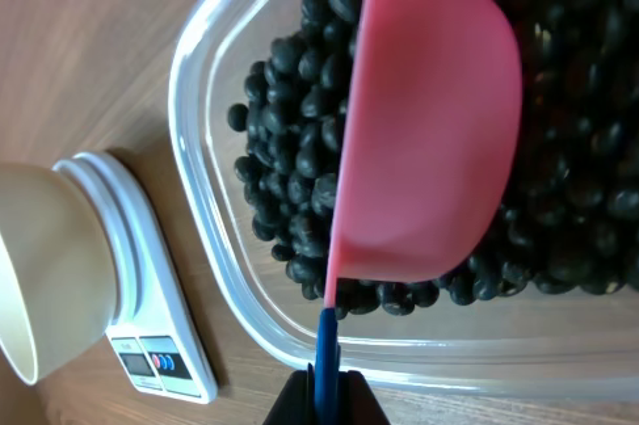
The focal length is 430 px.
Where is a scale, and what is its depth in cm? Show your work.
Position in the image: (151, 332)
Endpoints: (85, 152), (175, 397)
Apparent size = √((175 - 85)² + (397 - 152)²) = 261 px
Physical size ≈ 21.3 cm
Distance = focal length × physical size / apparent size = 430 × 21.3 / 261 = 35.1 cm
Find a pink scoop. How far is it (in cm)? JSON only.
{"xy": [436, 83], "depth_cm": 8.5}
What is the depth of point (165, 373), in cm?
35.3
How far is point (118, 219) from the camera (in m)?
0.304
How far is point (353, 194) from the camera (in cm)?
8.9
